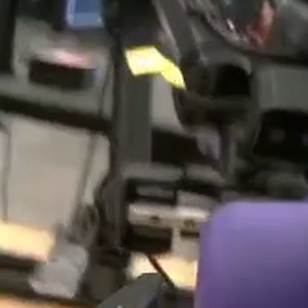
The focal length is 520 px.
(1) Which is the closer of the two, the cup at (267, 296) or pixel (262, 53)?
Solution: cup at (267, 296)
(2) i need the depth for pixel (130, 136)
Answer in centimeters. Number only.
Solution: 59.7
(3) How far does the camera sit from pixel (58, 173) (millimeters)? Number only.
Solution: 3185
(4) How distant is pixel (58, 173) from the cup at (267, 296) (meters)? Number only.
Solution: 3.074
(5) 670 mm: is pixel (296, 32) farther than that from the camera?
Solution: No
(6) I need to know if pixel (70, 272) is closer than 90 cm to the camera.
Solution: Yes
